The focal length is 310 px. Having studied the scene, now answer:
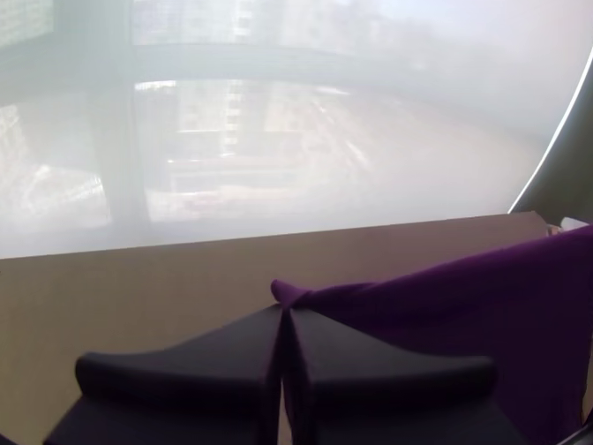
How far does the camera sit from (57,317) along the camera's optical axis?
0.260m

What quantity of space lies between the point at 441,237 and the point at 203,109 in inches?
18.81

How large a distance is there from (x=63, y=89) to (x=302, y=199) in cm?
56.4

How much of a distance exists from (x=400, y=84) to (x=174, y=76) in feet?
1.449

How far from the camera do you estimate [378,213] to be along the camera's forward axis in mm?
827

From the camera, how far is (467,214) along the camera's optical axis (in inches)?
38.16

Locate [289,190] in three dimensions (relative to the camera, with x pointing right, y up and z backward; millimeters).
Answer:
(-15, 73, -690)

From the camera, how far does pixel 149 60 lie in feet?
1.312

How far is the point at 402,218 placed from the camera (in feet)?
2.857

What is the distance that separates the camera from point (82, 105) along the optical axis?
1.312ft

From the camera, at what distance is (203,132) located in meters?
0.533

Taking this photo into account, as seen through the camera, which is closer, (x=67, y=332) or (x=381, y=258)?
(x=67, y=332)

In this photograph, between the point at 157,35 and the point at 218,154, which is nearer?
the point at 157,35

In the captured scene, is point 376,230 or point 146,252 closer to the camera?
point 146,252

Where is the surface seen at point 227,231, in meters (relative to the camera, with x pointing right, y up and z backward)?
(-0.167, -0.022, -0.721)

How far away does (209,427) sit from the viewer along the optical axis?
35 mm

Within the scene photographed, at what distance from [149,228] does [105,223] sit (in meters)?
0.107

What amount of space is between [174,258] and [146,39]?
0.343 meters

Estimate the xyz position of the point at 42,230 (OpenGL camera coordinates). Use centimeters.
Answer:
(-59.1, -1.1, -53.0)

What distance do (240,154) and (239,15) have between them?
277mm

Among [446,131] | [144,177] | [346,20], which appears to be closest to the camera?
[346,20]

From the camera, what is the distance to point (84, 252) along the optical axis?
0.331 meters

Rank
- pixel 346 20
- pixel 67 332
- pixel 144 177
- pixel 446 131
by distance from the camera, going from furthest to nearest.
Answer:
1. pixel 446 131
2. pixel 144 177
3. pixel 346 20
4. pixel 67 332
